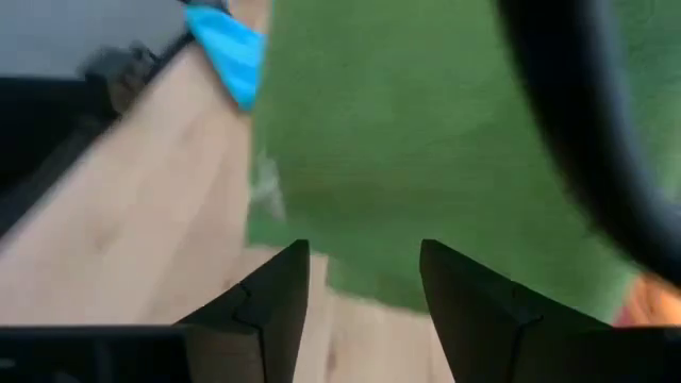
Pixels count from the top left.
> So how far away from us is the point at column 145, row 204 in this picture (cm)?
Its depth is about 29.4 centimeters.
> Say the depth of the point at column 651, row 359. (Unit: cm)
I'd estimate 3.8 centimeters.
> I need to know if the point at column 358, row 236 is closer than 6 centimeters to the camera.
No
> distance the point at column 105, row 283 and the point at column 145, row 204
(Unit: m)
Close to 0.073 meters.
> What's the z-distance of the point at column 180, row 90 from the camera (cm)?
About 39.6 centimeters.
